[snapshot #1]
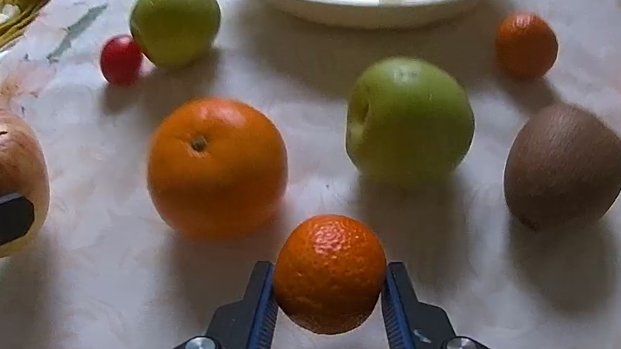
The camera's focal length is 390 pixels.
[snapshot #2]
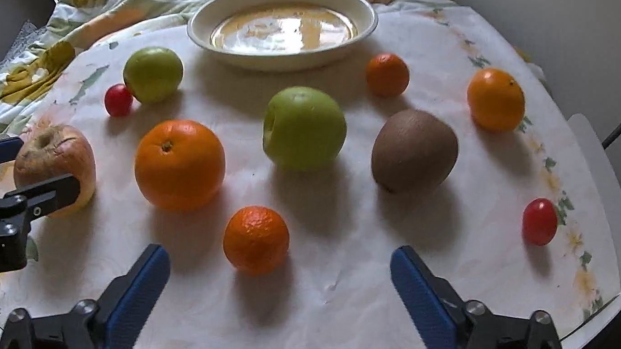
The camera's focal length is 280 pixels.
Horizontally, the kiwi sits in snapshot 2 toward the right.
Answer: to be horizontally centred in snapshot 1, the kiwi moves left.
